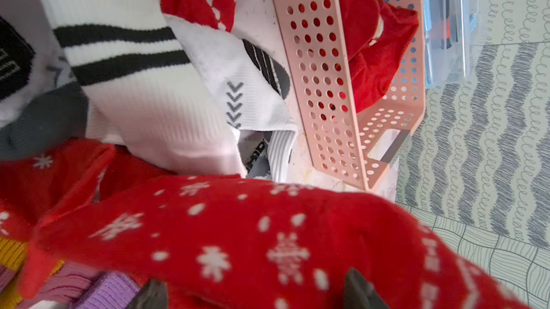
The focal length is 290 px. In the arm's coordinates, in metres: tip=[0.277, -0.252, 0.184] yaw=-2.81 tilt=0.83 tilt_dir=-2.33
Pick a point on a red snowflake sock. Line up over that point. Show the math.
Red snowflake sock: at (260, 245)
Spot straight below the gripper: (256, 288)
Offset right in the image: about 0.005 m
Offset up in the image: about 0.010 m
Image right, in the arm's axes = (cos(yaw), sin(yaw)) = (cos(-2.81), sin(-2.81)) = (-0.946, -0.326)
Image up, in the arm's axes = (-sin(yaw), cos(yaw)) = (0.326, -0.946)
Move = offset right * image right + offset up * image up = 0.005 * (-0.946, -0.326) + 0.010 * (0.326, -0.946) = (-0.001, -0.011) m
New position = tip + move = (0.277, -0.252) + (-0.001, -0.011) = (0.276, -0.263) m
Length of the move = sqrt((-0.001)^2 + (-0.011)^2) = 0.011 m
Already lined up (within 0.02 m)? 0.011 < 0.02, so yes
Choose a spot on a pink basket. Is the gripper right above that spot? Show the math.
Pink basket: at (342, 131)
Spot straight below the gripper: (256, 288)
Offset right in the image: about 0.235 m
Offset up in the image: about 0.014 m
Image right, in the arm's axes = (cos(yaw), sin(yaw)) = (cos(-2.81), sin(-2.81)) = (-0.946, -0.326)
Image up, in the arm's axes = (-sin(yaw), cos(yaw)) = (0.326, -0.946)
Move = offset right * image right + offset up * image up = 0.235 * (-0.946, -0.326) + 0.014 * (0.326, -0.946) = (-0.218, -0.090) m
New position = tip + move = (0.277, -0.252) + (-0.218, -0.090) = (0.059, -0.342) m
Length of the move = sqrt((-0.218)^2 + (-0.090)^2) = 0.236 m
Lined up (within 0.02 m)? 0.236 >= 0.02, so no
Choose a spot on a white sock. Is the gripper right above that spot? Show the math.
White sock: at (135, 73)
Spot straight below the gripper: (256, 288)
Offset right in the image: about 0.002 m
Offset up in the image: about 0.069 m
Image right, in the arm's axes = (cos(yaw), sin(yaw)) = (cos(-2.81), sin(-2.81)) = (-0.946, -0.326)
Image up, in the arm's axes = (-sin(yaw), cos(yaw)) = (0.326, -0.946)
Move = offset right * image right + offset up * image up = 0.002 * (-0.946, -0.326) + 0.069 * (0.326, -0.946) = (0.021, -0.066) m
New position = tip + move = (0.277, -0.252) + (0.021, -0.066) = (0.298, -0.318) m
Length of the move = sqrt(0.021^2 + (-0.066)^2) = 0.069 m
Lined up (within 0.02 m)? 0.069 >= 0.02, so no
